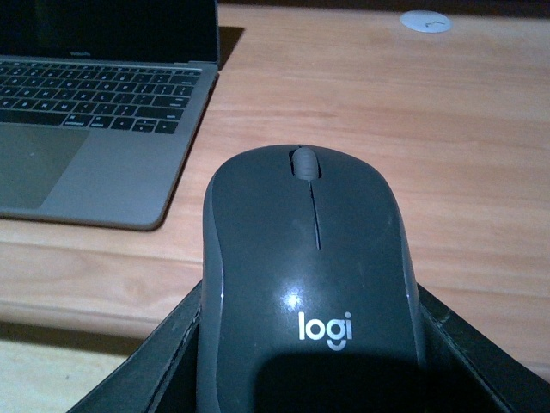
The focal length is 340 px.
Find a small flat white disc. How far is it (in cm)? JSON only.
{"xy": [425, 21], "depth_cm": 44.3}
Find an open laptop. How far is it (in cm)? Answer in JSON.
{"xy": [95, 129], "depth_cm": 28.0}
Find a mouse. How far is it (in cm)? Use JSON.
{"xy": [309, 259], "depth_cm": 7.9}
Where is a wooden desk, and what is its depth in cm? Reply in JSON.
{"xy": [430, 146], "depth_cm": 28.4}
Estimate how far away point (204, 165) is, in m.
0.268
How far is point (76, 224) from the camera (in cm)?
22.9
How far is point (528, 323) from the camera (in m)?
0.191
